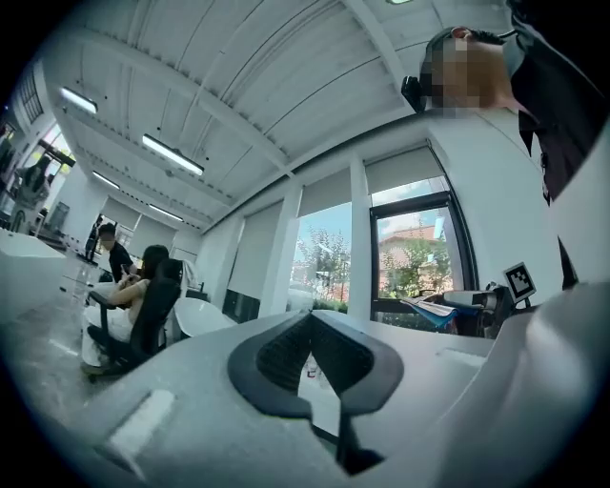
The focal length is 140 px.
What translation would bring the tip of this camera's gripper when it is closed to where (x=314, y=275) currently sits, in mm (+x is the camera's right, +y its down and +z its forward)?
(66, 365, 1581)

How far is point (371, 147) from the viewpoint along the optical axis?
1321 millimetres

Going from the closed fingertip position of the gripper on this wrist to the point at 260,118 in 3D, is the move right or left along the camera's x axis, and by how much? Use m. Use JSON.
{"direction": "left", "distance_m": 0.592}

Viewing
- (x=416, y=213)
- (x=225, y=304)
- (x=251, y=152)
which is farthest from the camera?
(x=225, y=304)

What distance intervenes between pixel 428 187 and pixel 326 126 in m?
1.314

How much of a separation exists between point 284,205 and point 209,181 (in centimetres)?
205.8

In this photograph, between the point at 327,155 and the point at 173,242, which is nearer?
the point at 327,155

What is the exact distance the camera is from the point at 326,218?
5.827 ft

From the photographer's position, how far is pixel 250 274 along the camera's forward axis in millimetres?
2269

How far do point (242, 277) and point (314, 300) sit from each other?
4.821 ft

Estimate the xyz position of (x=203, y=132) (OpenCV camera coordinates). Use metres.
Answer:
(-1.539, -1.598, 1.546)

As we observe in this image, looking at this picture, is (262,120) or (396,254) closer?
(396,254)

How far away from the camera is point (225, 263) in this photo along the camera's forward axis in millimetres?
2668

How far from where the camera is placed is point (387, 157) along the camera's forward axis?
1.325 meters

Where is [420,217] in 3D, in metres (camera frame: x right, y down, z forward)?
(1.015, -0.209, 1.093)

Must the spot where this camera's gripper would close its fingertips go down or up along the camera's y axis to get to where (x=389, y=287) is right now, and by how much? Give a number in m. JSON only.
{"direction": "down", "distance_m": 0.348}

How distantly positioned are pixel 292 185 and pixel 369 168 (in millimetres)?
1067

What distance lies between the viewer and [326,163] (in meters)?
1.654

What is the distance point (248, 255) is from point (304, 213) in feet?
4.660

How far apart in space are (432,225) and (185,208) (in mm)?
5395

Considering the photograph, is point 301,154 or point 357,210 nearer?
point 357,210

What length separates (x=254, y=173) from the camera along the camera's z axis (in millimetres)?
2347

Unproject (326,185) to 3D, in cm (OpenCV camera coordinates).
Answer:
(23.3, -69.9, 172.8)

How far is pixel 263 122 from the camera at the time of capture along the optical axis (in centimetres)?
146.9

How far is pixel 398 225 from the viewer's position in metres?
1.209

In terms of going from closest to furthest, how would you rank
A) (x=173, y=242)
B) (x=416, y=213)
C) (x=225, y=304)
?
(x=416, y=213), (x=225, y=304), (x=173, y=242)

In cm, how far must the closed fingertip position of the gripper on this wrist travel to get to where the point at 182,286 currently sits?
115.5
